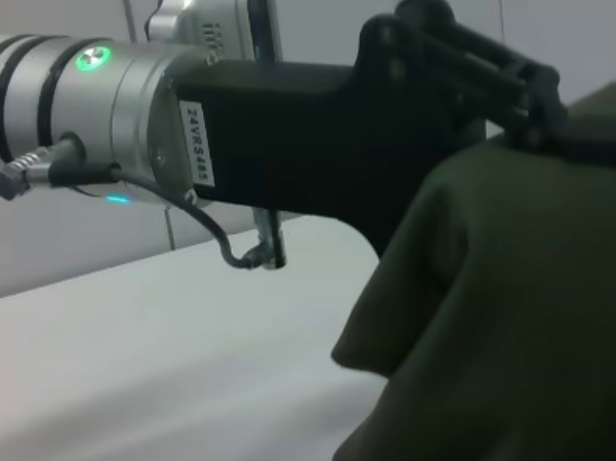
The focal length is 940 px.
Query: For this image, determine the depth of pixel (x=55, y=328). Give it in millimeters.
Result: 698
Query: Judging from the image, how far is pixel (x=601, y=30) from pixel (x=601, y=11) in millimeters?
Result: 20
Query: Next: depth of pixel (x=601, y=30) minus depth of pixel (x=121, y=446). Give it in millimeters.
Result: 526
